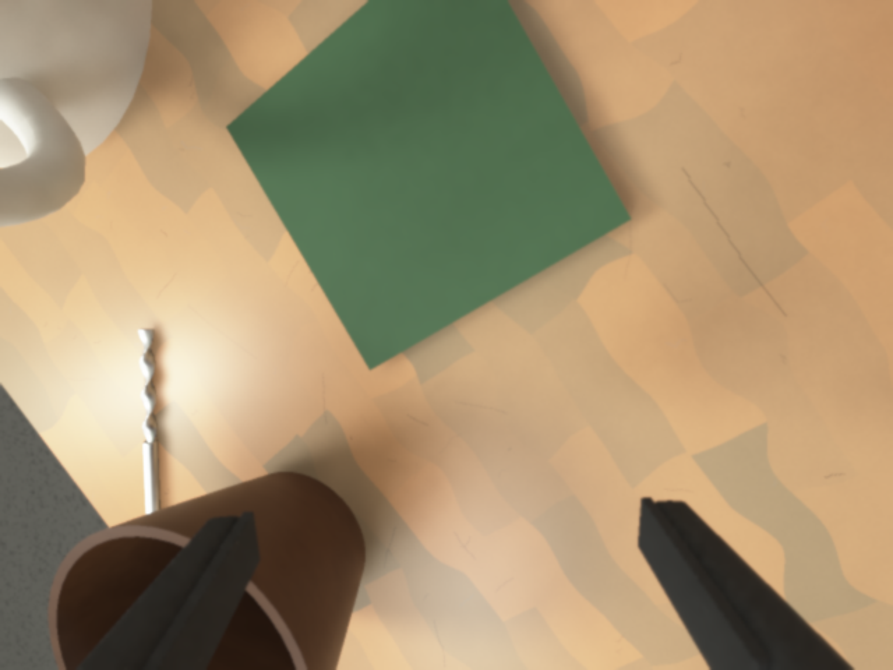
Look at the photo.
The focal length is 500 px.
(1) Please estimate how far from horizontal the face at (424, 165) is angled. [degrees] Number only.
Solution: 0
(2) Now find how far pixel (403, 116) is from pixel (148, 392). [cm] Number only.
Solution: 10.6
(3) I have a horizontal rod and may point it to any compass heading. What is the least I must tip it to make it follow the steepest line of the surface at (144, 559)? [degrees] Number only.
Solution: 77
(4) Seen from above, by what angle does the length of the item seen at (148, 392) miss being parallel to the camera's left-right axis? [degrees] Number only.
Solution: 84
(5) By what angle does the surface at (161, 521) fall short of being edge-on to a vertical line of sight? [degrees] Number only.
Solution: 11
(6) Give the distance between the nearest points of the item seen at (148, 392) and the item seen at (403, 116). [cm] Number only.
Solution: 5.4
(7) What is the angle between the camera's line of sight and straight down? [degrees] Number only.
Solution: 19
